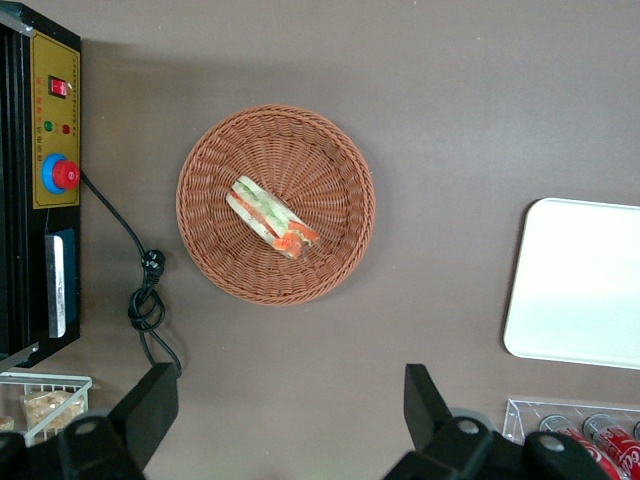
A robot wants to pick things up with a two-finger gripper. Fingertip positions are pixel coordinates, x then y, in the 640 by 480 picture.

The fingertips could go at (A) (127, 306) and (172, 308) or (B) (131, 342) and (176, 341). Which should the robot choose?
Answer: A

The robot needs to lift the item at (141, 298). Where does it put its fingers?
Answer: [[125, 299], [173, 299]]

